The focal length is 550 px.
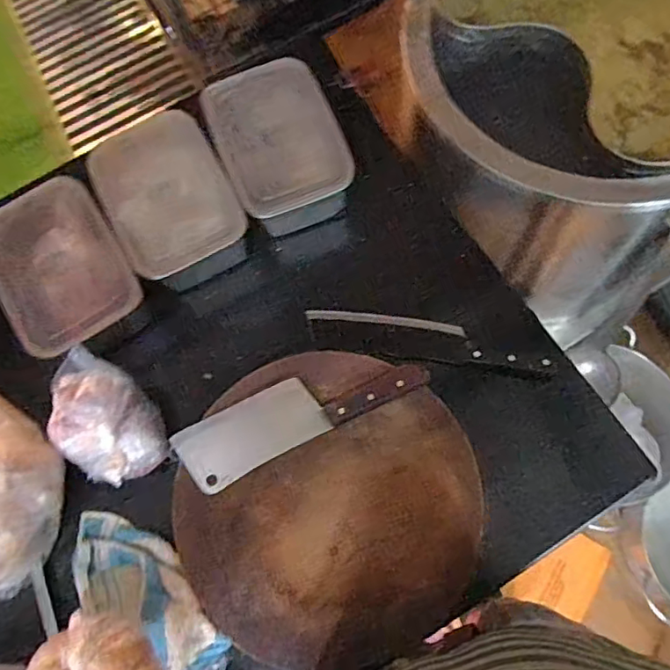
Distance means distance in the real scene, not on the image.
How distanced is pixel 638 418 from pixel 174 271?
100.5cm

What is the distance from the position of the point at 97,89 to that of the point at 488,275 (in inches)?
62.45

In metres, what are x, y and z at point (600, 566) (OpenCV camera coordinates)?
(0.568, 0.496, 1.182)

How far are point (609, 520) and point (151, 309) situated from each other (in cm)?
106.5

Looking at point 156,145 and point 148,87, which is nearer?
point 156,145

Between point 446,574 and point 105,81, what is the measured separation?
1.799 meters

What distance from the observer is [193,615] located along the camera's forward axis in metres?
0.586

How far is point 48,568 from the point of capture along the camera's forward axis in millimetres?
628

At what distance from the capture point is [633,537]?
1.185m

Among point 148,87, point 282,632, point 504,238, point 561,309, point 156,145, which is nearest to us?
point 282,632

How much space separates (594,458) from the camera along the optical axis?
0.644 metres

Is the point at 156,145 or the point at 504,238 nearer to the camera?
the point at 156,145

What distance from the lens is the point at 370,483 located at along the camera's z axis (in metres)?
0.626

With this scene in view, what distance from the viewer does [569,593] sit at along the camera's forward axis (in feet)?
3.870

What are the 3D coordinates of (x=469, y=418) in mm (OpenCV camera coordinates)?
(157, 98, 645)

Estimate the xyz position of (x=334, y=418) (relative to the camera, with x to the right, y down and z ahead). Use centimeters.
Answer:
(-0.1, 9.6, 63.6)

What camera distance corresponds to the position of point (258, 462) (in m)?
0.634

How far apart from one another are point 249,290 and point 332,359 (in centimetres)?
14.8

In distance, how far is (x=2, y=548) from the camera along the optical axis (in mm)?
580

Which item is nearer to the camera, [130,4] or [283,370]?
[283,370]

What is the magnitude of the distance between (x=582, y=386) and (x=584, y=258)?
40.3 cm

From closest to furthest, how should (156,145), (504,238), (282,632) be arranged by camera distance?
1. (282,632)
2. (156,145)
3. (504,238)

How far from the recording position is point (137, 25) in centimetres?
178.8
